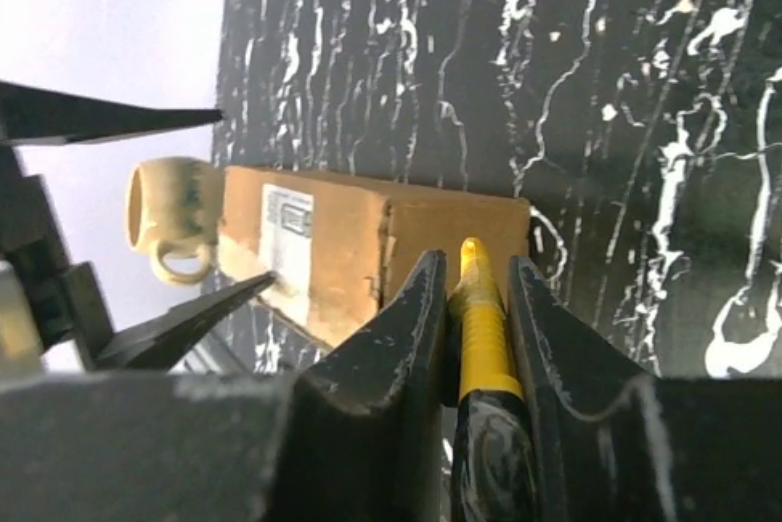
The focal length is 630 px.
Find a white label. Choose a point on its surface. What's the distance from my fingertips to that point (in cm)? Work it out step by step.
Where the fingertips would meet: pixel (478, 267), depth ≈ 14.9 cm
White label: pixel (285, 238), depth ≈ 32.3 cm
Ahead = object depth - fingertip depth = 32.3 - 14.9 = 17.4 cm
Right of the fingertips ≈ -10.2 cm
Down from the fingertips ≈ 0.8 cm
Total distance = √(ahead² + right² + down²) = √(17.4² + (-10.2)² + 0.8²) = 20.2 cm
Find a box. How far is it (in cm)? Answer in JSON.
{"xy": [342, 238], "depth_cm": 26.6}
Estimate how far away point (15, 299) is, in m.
0.221
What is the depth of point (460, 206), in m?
0.259
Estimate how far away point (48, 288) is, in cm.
26.3
